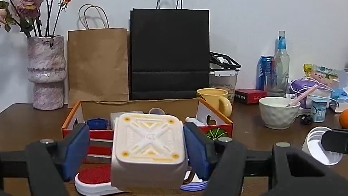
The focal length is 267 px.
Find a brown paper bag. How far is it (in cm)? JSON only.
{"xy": [99, 64], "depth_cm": 87.1}
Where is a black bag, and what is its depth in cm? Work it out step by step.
Position in the image: (171, 53)
Edges: (130, 40), (209, 40)
Size in the image = 209 - 130 = 79 px
True size ≈ 25.3 cm
Depth = focal length × true size / size in the image = 267 × 25.3 / 79 = 85.5 cm
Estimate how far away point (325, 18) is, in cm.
96.9
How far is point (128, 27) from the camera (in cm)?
92.9
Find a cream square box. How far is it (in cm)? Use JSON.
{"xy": [149, 146], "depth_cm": 13.8}
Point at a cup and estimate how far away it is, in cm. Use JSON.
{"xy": [319, 146], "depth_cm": 18.4}
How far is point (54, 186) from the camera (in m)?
0.069
